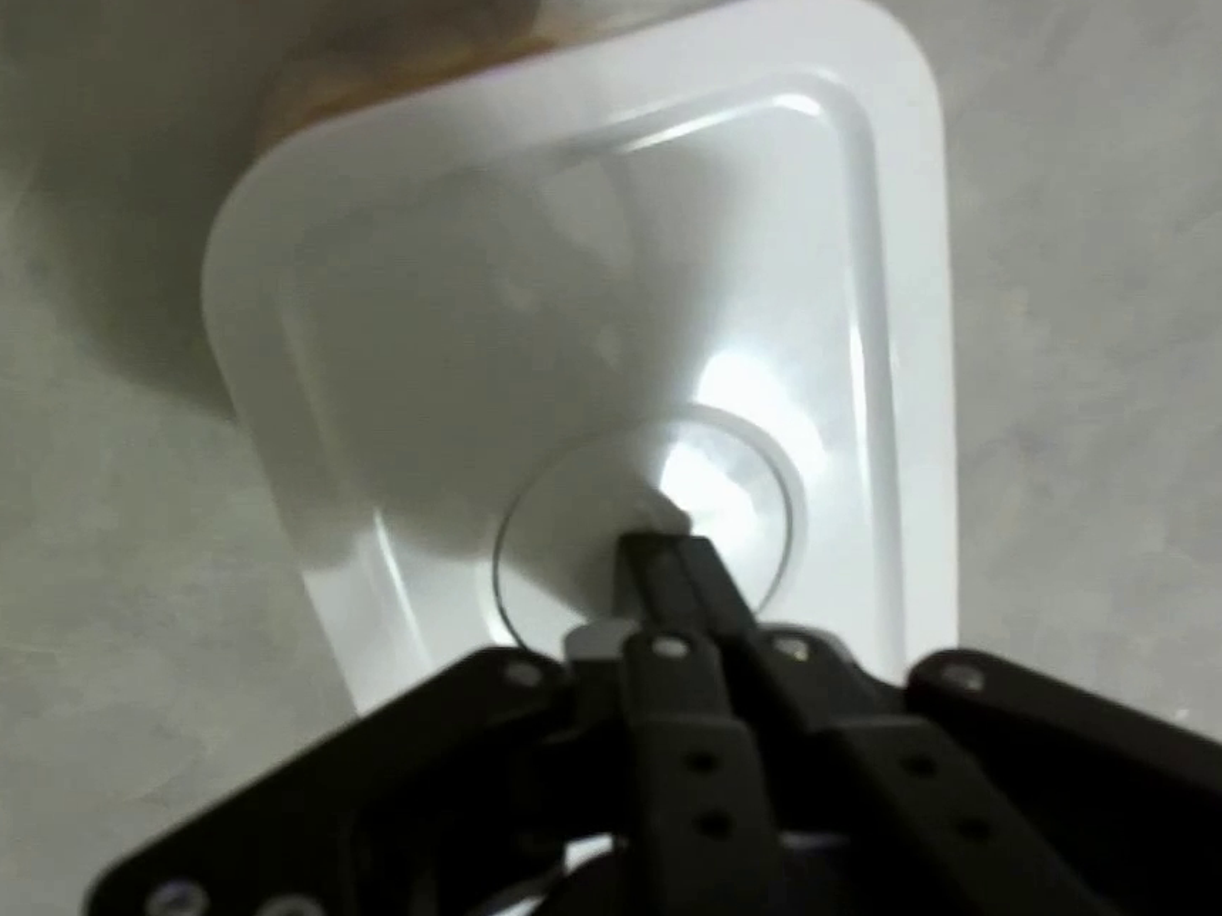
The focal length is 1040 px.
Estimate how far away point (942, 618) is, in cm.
19.3
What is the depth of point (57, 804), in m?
0.386
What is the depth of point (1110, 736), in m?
0.109
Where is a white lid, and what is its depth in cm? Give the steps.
Pixel: (578, 273)
Edge pixels: (225, 373), (949, 326)
Apparent size = √((949 − 225)² + (373 − 326)²) = 726 px
True size ≈ 11.3 cm
Depth = focal length × true size ÷ apparent size = 1040 × 11.3 ÷ 726 = 16.2 cm
